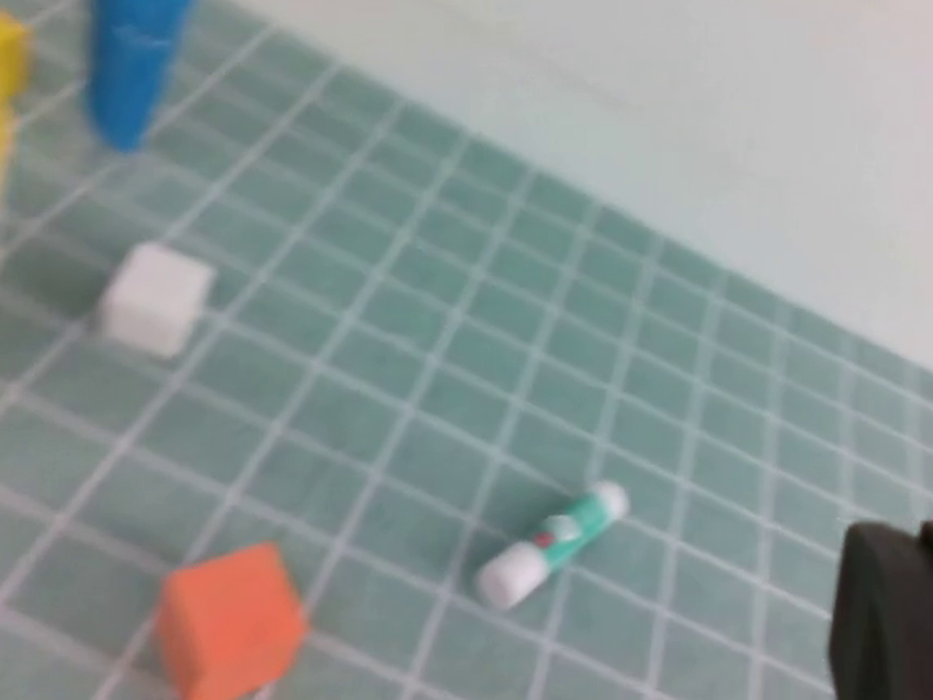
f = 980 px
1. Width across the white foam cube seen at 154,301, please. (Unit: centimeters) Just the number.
3.9
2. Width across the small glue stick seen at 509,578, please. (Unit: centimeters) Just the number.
2.0
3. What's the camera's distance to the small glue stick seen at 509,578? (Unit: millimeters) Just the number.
426
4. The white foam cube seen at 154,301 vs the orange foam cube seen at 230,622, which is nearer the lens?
orange foam cube
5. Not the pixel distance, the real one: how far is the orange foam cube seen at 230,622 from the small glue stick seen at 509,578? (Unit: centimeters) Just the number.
12.7
